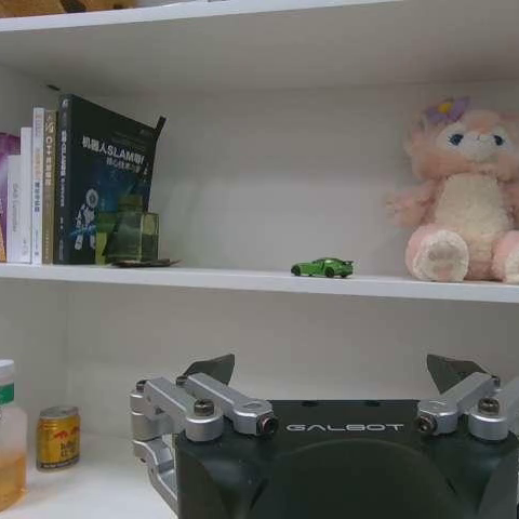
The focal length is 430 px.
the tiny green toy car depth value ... 518 mm
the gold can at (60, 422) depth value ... 698 mm
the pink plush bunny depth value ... 578 mm
